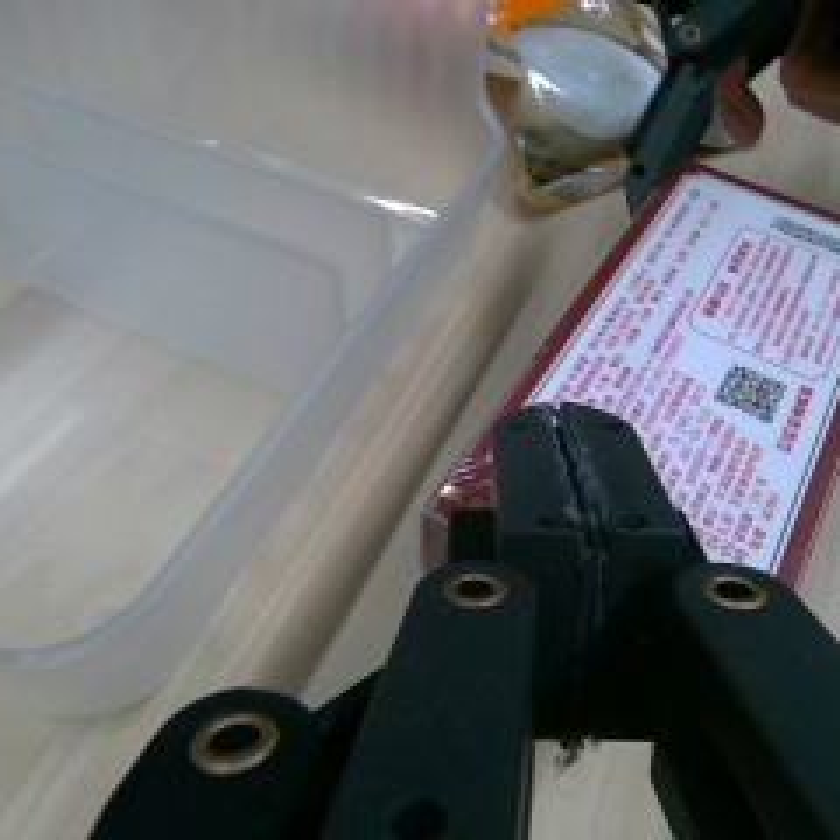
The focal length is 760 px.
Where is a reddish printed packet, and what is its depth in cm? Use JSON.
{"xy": [715, 341], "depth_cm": 15.1}
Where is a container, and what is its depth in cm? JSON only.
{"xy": [110, 204], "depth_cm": 20.5}
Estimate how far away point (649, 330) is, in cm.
15.1
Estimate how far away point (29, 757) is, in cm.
16.9
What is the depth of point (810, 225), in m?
0.174
